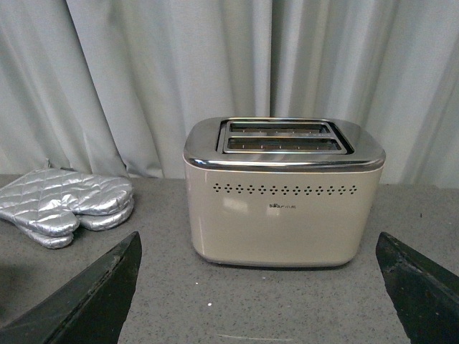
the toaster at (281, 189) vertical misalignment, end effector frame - down: 11.3 centimetres
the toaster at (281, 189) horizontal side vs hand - right
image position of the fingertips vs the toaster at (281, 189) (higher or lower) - lower
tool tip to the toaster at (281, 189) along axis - 20.7 centimetres
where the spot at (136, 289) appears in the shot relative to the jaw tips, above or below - below
